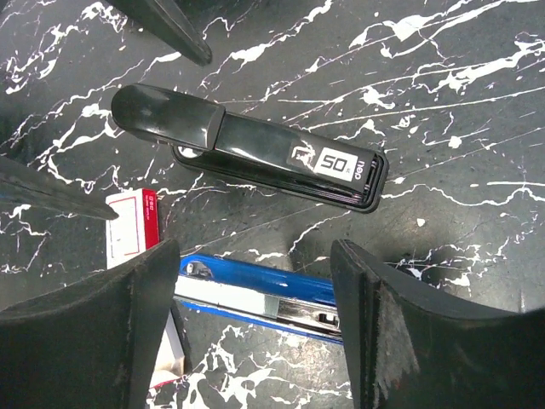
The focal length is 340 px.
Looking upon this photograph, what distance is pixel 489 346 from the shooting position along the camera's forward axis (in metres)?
0.052

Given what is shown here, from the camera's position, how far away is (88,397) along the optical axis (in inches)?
2.99

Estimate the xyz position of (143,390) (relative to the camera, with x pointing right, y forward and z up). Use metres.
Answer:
(-0.043, 0.110, -0.061)

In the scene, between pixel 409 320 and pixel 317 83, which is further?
pixel 317 83

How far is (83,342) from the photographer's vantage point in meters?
0.073

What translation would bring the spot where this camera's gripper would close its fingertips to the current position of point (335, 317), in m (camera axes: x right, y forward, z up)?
(0.040, 0.022, -0.039)

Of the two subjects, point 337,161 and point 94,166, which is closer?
point 337,161

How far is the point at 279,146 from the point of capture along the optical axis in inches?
6.77

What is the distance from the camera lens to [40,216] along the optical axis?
1.018 feet

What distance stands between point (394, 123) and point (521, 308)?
0.388 ft

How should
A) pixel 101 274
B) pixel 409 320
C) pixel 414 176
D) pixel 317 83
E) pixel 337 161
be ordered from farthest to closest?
pixel 317 83, pixel 414 176, pixel 337 161, pixel 101 274, pixel 409 320

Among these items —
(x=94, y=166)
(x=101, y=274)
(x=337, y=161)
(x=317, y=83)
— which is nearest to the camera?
(x=101, y=274)

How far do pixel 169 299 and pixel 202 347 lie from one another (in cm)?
10.2

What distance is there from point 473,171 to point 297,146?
0.323ft

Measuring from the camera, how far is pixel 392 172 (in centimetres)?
19.8

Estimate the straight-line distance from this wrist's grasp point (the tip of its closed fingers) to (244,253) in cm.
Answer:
7.8

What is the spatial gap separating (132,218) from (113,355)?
0.567ft

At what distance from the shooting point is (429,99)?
19.6cm

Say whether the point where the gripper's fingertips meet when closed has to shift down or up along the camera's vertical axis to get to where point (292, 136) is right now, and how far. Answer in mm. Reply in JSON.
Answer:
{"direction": "up", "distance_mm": 53}

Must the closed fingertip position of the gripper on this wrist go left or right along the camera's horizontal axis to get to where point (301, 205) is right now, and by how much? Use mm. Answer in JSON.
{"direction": "right", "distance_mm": 26}

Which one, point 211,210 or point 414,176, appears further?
point 211,210

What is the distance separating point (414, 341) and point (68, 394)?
0.246 feet

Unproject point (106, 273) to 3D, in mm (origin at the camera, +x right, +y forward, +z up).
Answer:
(-50, 100, -20)

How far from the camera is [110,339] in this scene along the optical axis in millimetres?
86

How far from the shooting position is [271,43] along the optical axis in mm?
242

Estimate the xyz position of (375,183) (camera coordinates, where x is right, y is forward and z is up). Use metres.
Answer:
(0.059, 0.194, 0.014)

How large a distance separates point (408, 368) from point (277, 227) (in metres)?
0.148
